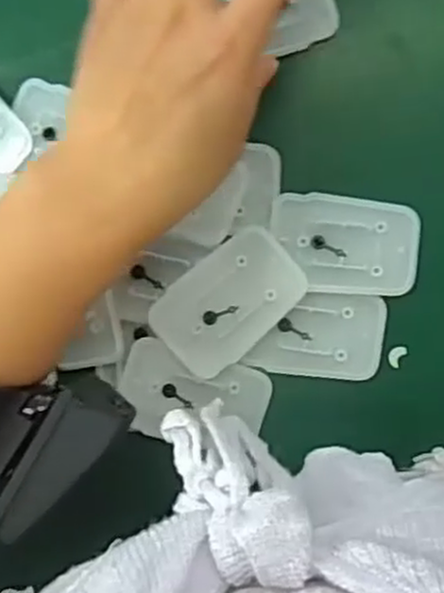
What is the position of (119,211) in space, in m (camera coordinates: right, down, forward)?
(-0.037, -0.031, 0.277)

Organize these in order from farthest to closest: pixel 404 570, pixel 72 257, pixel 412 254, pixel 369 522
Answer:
pixel 412 254 > pixel 72 257 > pixel 369 522 > pixel 404 570

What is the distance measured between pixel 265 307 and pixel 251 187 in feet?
0.187

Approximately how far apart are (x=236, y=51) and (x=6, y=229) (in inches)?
4.24

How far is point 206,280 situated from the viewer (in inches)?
13.66

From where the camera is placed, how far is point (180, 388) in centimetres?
35.8

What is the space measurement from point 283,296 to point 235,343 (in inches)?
1.23

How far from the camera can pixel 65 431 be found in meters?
0.290

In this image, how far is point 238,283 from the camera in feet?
1.136

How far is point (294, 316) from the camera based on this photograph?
353 mm

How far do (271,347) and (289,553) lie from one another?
0.516 ft

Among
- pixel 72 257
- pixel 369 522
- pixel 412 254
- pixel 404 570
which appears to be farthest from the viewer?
pixel 412 254

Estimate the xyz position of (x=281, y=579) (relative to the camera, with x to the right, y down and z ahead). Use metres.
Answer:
(0.017, 0.078, 0.206)

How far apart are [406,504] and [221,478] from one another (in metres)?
0.061

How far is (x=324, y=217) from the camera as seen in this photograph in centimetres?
34.7

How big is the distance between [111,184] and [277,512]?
0.434 feet

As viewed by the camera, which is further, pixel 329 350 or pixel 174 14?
pixel 329 350

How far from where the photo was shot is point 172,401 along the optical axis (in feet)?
1.177

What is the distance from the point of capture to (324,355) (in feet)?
1.161

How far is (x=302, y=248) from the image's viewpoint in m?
0.347

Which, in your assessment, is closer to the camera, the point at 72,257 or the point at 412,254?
the point at 72,257

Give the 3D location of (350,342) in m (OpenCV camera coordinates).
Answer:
(0.062, 0.022, 0.353)
